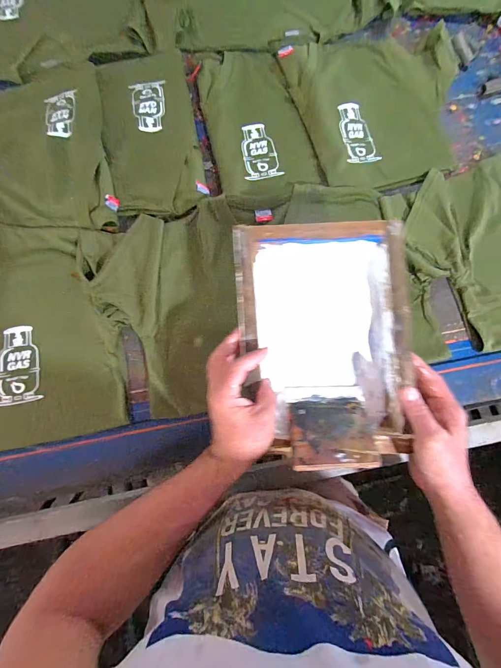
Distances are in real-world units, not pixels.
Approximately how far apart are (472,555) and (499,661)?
0.10 meters

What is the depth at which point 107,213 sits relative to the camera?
57.9 cm

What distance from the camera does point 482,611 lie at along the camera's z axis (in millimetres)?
350

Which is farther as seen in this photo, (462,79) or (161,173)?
(462,79)

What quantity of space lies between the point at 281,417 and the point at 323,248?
263 mm

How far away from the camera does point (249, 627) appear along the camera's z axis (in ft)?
0.90

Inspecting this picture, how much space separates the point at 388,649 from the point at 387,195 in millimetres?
621

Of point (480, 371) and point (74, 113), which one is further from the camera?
point (74, 113)

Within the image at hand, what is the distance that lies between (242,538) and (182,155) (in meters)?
0.64

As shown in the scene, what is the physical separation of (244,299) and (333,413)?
0.19 meters

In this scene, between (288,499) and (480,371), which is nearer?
(288,499)

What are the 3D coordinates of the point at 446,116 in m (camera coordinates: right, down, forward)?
(0.403, -0.449, 0.674)

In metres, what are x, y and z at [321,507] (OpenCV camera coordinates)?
(0.091, 0.224, 0.423)

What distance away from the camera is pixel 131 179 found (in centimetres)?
60.4

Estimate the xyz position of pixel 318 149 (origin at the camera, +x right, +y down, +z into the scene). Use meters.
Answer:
(0.128, -0.347, 0.616)

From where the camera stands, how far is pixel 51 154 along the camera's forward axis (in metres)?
0.59

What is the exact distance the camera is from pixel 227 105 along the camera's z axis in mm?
645

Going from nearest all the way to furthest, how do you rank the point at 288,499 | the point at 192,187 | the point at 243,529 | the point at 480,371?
1. the point at 243,529
2. the point at 288,499
3. the point at 480,371
4. the point at 192,187

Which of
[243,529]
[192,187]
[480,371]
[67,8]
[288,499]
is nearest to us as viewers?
[243,529]

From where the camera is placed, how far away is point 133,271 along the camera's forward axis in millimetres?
554

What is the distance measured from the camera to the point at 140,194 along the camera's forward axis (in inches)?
23.54

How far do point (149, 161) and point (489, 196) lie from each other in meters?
0.64

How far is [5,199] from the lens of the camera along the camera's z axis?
1.882 ft
